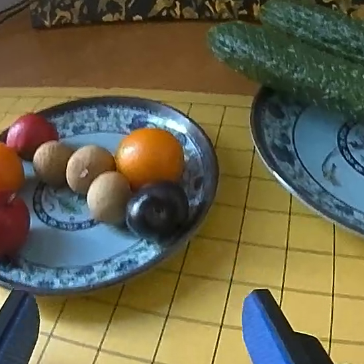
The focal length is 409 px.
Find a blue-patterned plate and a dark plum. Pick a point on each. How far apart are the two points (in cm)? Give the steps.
Blue-patterned plate: pixel (195, 151), depth ~ 22.6 cm
Dark plum: pixel (158, 210), depth ~ 17.6 cm
Gap in the image plane ~ 3.8 cm
Depth gap = 22.6 - 17.6 = 5.0 cm
Distance = sqrt(gap in the image plane**2 + depth gap**2) = sqrt(3.8**2 + 5.0**2) = 6.3 cm
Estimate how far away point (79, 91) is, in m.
0.312
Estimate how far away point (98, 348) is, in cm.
16.4
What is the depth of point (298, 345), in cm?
8.6
